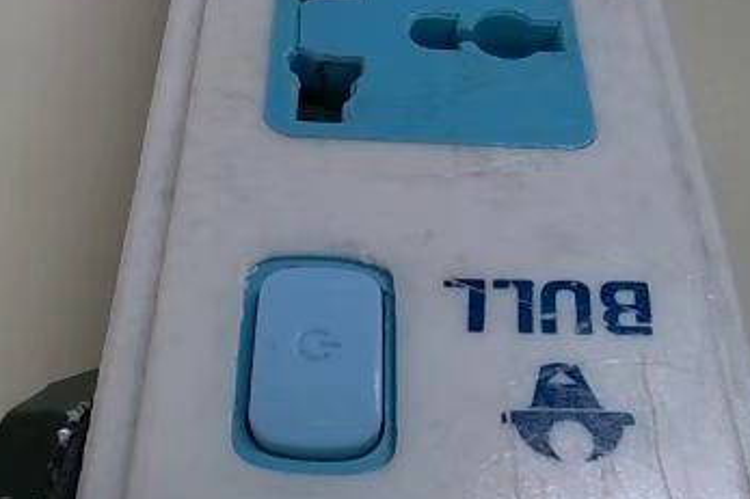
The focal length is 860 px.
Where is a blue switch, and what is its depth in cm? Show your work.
Location: (318, 363)
Edge pixels: (251, 361), (385, 361)
Apparent size = 385 − 251 = 134 px
True size ≈ 1.1 cm
Depth = focal length × true size / apparent size = 860 × 1.1 / 134 = 7.1 cm
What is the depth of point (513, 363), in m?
0.072
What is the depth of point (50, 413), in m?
0.076
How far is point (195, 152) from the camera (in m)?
0.083
